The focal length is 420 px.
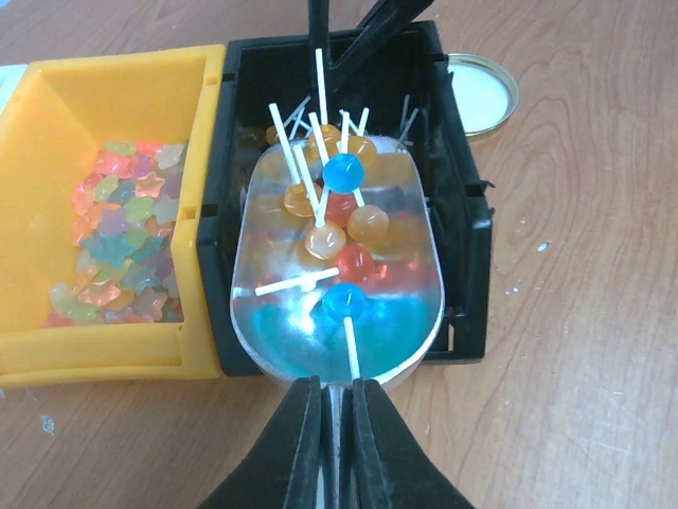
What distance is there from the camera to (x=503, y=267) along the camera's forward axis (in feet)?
0.783

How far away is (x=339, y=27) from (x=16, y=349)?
1.143 ft

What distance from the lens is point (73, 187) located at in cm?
26.4

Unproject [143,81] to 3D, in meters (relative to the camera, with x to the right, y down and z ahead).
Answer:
(-0.113, -0.104, 0.243)

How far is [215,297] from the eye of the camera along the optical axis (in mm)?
178

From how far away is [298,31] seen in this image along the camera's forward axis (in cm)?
37.9

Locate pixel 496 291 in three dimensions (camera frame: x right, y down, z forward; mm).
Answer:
(91, 19, 232)

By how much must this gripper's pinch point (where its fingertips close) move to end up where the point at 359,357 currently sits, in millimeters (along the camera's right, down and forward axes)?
(6, -8, 12)

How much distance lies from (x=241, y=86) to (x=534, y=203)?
189 millimetres

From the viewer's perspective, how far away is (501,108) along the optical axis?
11.73 inches

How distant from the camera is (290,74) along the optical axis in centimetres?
24.4

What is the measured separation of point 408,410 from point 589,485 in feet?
0.272

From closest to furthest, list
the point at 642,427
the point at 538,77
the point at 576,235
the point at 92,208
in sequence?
the point at 642,427
the point at 576,235
the point at 92,208
the point at 538,77

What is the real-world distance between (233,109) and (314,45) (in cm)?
5.5

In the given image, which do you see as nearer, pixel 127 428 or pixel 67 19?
pixel 127 428

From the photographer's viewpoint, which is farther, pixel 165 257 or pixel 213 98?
pixel 165 257

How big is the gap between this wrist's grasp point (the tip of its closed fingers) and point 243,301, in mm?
39

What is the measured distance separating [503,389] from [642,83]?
26.2cm

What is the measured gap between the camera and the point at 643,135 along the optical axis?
279 millimetres

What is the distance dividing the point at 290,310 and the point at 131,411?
0.151m

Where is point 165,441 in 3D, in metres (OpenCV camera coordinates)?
(-0.085, 0.093, 0.206)

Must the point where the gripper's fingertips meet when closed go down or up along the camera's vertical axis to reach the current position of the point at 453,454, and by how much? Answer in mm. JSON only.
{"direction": "down", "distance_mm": 57}

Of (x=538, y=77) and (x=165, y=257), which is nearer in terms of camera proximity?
(x=165, y=257)

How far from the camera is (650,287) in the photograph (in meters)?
0.224

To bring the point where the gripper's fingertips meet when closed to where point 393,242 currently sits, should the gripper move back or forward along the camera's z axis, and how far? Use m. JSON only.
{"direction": "forward", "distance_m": 0.036}

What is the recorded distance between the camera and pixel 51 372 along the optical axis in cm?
18.5

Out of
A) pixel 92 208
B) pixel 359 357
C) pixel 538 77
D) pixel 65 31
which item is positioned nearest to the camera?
pixel 359 357
